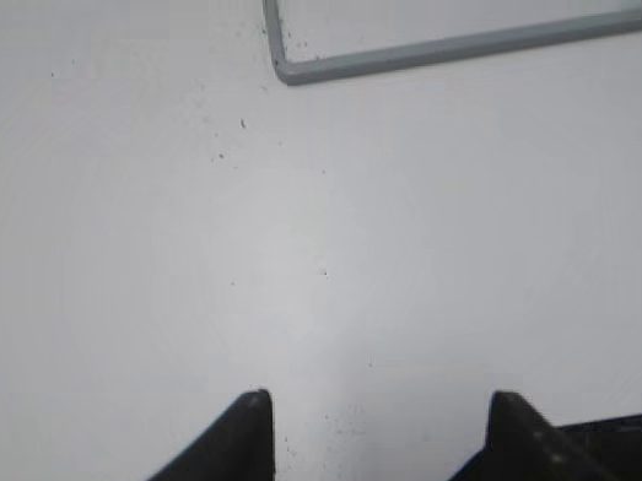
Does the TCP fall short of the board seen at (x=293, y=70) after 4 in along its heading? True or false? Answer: True.
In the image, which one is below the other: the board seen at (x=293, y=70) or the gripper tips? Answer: The gripper tips.
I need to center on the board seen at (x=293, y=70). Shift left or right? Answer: Left!
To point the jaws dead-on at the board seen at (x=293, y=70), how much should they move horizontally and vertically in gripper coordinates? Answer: 1.8 in to the left; 2.5 in up.
